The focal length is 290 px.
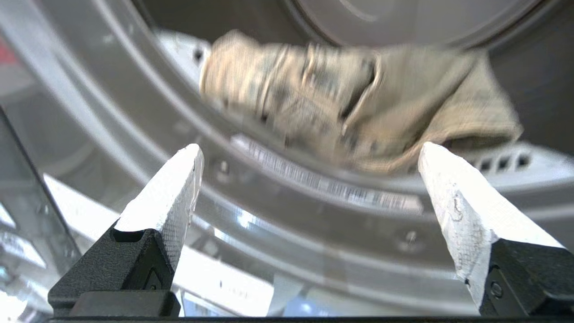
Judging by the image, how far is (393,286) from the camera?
220mm

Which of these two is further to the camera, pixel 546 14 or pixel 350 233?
pixel 546 14

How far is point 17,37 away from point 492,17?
31.15 inches

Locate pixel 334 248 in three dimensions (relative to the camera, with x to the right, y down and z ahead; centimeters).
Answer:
(3.7, 6.8, 22.9)

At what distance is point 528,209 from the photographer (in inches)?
7.00

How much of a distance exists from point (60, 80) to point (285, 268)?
0.220 m

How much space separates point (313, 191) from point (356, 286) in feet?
0.272

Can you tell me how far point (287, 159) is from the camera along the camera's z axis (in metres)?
0.222

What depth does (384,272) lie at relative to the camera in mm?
222

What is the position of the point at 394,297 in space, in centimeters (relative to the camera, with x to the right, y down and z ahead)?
(8.1, 10.2, 21.9)

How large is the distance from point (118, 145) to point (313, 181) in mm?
153

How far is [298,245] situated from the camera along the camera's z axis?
0.235 m

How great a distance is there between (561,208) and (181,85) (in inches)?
9.90

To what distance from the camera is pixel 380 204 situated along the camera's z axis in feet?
0.696

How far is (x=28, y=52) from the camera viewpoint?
19.9 centimetres

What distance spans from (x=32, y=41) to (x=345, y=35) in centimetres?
64.4

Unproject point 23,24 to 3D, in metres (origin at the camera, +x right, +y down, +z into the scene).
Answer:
(-0.172, -0.090, 0.189)

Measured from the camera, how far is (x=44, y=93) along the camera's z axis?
0.713 feet

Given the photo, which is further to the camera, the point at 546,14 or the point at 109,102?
the point at 546,14

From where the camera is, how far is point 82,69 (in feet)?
0.672

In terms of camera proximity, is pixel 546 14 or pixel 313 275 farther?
pixel 546 14
